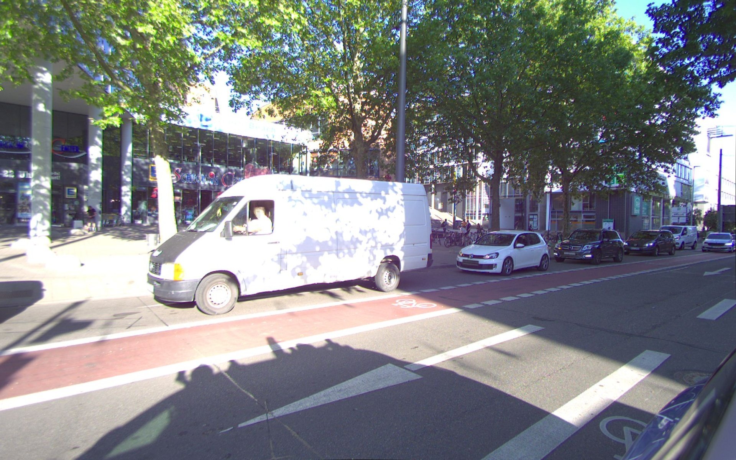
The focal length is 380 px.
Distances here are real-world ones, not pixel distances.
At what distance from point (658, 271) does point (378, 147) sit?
12.1 metres

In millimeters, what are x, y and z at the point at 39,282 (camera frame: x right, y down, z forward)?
(-7142, 1207, 8406)

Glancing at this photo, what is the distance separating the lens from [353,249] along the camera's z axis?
827 cm

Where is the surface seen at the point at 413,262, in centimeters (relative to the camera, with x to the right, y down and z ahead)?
(127, 88, 953)

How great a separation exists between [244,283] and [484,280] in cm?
679

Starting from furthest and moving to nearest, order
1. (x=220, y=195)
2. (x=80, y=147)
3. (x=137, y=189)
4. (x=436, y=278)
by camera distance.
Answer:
(x=137, y=189) > (x=80, y=147) > (x=436, y=278) > (x=220, y=195)

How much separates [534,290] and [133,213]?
36.8 meters

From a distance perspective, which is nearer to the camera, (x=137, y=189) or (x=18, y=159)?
(x=18, y=159)

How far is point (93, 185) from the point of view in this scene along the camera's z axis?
88.3 feet

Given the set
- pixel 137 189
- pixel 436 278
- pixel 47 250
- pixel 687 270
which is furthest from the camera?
pixel 137 189

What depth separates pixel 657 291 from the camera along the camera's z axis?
9092 mm

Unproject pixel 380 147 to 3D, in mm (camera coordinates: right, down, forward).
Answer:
(826, -3636, 18253)

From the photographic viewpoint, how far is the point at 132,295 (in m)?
7.83

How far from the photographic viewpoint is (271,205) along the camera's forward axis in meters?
7.78

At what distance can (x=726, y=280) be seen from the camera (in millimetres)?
11273

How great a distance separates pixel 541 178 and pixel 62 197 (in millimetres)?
39970

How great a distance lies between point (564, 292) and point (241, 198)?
7482mm

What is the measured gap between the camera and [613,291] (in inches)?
360

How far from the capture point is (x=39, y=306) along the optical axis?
22.0 feet

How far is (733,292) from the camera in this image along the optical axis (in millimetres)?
8962

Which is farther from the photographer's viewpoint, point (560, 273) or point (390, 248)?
point (560, 273)

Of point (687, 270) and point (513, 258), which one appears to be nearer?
point (513, 258)

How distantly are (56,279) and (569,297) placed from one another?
11.5 metres
